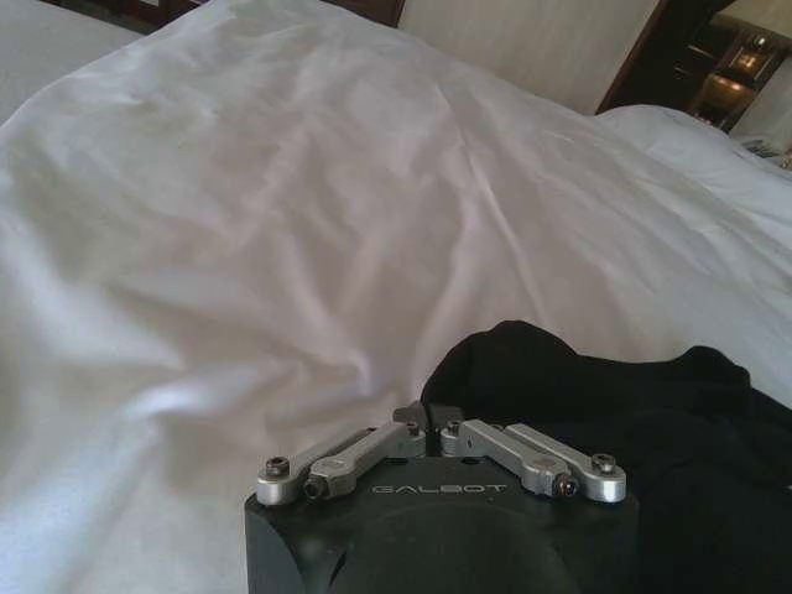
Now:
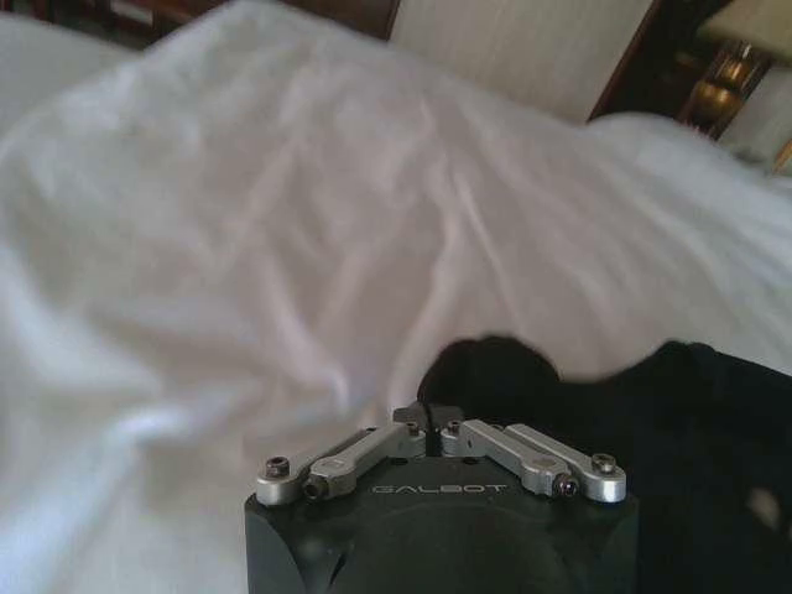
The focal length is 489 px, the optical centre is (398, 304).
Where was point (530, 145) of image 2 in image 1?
[543, 133]
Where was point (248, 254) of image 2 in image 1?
[265, 232]
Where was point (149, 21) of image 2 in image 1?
[155, 2]
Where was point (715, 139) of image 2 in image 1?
[726, 132]
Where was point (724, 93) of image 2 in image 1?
[737, 85]
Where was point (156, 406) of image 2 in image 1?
[176, 384]
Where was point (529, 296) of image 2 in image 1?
[549, 282]
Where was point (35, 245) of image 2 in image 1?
[48, 218]
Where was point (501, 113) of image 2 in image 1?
[514, 100]
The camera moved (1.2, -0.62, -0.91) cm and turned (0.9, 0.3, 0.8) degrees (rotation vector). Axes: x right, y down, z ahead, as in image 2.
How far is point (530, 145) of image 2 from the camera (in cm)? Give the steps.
Same point in image 1: (543, 133)
Lens distortion: small
Corrected for the turn = (543, 133) rotated by (-0.9, -0.3, -0.8) degrees = (537, 140)
Disparity in x = 537 - 530 = 7 px, too small to triangulate
Depth ≈ 86.0 cm
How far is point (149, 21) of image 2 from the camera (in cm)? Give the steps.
Same point in image 1: (155, 2)
Lens distortion: small
Corrected for the turn = (155, 2) rotated by (-0.9, -0.3, -0.8) degrees = (150, 15)
Disparity in y = 15 - 21 = -6 px, too small to triangulate
Depth ≈ 269.1 cm
